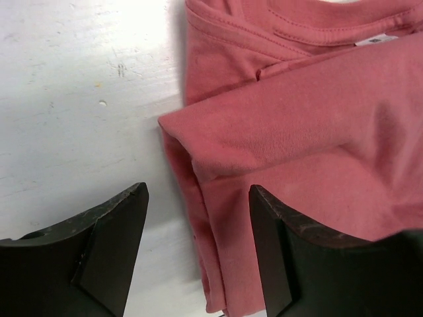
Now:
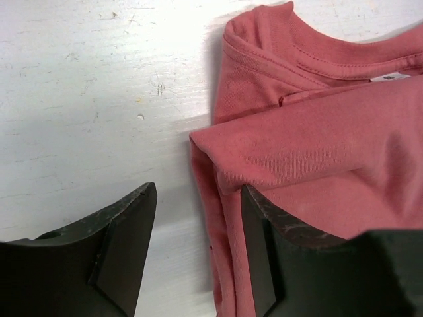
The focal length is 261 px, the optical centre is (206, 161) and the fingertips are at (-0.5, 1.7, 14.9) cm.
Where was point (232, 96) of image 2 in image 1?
[202, 73]
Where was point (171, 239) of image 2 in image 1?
[153, 231]
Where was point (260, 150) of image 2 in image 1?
[237, 132]
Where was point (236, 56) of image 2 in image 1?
[201, 25]
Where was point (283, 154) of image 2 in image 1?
[262, 134]
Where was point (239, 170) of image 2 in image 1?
[215, 155]
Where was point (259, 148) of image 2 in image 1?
[236, 130]
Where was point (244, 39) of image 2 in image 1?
[210, 5]
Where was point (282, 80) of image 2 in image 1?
[257, 50]
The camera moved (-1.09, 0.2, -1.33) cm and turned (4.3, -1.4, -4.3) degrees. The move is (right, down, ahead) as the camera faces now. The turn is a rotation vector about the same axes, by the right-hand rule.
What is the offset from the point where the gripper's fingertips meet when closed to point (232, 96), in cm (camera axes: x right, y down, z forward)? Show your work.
Match in image 1: (202, 73)
Lens distortion: small
Corrected for the turn = (202, 73) rotated by (-4.3, 1.4, 4.3) degrees = (214, 94)
Disparity in x = 214 - 232 = -18 px
Pixels from centre = 214 - 206 = 8 px
Depth = (focal length * move right - pixels from centre * move ahead) / disparity = (261 * (-1.09) - 8 * (-1.33)) / (-18) = (-284.49 - (-10.64)) / (-18) = -273.85 / (-18) = 15.2 cm
Right of the camera = (x - centre x) * depth / focal length = (232 - 206) * 15.2 / 261 = 1.5 cm
Down from the camera = (y - centre y) * depth / focal length = (96 - 161) * 15.2 / 261 = -3.8 cm
Offset = (right, down, depth) - fingertips = (1.5, -3.8, 15.2) - (-0.5, 1.7, 14.9) = (2.0, -5.5, 0.3) cm
Between the fingers? no
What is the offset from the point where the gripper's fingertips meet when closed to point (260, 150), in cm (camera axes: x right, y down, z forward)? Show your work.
Match in image 1: (237, 132)
Lens distortion: small
Corrected for the turn = (237, 132) rotated by (-4.3, 1.4, 4.3) degrees = (245, 154)
Disparity in x = 245 - 260 = -15 px
Pixels from centre = 245 - 206 = 39 px
Depth = (focal length * move right - pixels from centre * move ahead) / disparity = (261 * (-1.09) - 39 * (-1.33)) / (-15) = (-284.49 - (-51.87)) / (-15) = -232.62 / (-15) = 15.5 cm
Right of the camera = (x - centre x) * depth / focal length = (260 - 206) * 15.5 / 261 = 3.2 cm
Down from the camera = (y - centre y) * depth / focal length = (150 - 161) * 15.5 / 261 = -0.7 cm
Offset = (right, down, depth) - fingertips = (3.2, -0.7, 15.5) - (-0.5, 1.7, 14.9) = (3.7, -2.4, 0.6) cm
Between the fingers? no
